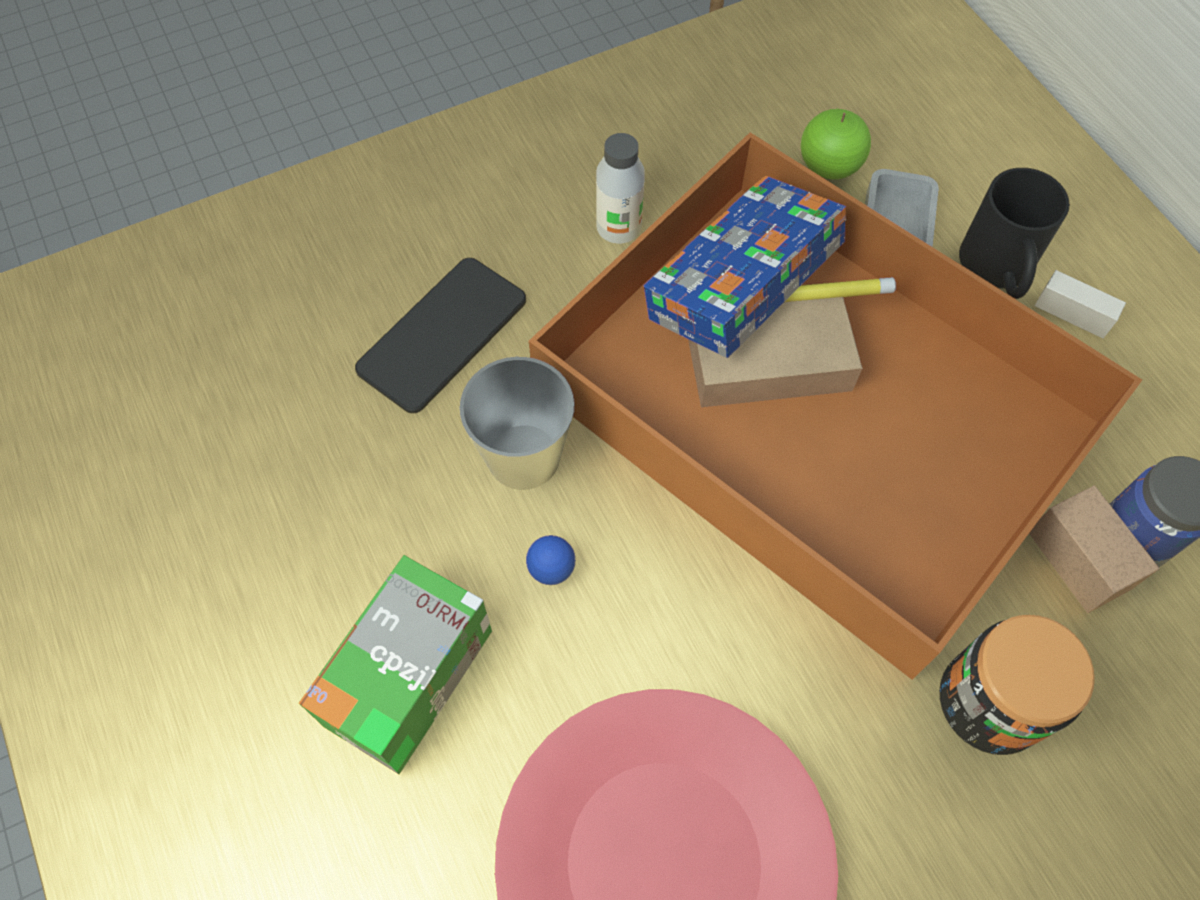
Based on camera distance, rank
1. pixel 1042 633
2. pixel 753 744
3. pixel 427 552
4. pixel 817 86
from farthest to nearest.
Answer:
pixel 817 86
pixel 427 552
pixel 753 744
pixel 1042 633

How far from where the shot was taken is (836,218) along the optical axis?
0.921m

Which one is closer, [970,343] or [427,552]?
[427,552]

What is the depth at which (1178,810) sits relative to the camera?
2.599ft

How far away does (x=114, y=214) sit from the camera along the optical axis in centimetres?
218.8

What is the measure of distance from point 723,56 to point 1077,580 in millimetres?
639

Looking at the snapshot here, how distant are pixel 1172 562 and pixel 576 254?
1.904 ft

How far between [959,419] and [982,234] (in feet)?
0.563

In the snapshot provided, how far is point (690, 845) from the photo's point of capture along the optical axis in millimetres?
776

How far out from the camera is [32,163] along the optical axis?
2.247m

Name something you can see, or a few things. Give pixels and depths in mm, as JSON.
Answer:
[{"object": "box", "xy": [745, 265], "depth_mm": 896}, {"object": "ball", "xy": [550, 560], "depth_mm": 837}]

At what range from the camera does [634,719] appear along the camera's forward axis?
0.805 metres

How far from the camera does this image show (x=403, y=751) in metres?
0.780

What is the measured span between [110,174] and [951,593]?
6.603 ft

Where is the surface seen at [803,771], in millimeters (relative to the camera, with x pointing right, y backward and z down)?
(148, -782, 234)

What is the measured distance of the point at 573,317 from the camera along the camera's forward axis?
916mm

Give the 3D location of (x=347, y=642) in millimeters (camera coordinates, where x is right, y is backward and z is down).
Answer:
(-180, -766, 137)

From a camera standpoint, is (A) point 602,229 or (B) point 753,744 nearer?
(B) point 753,744
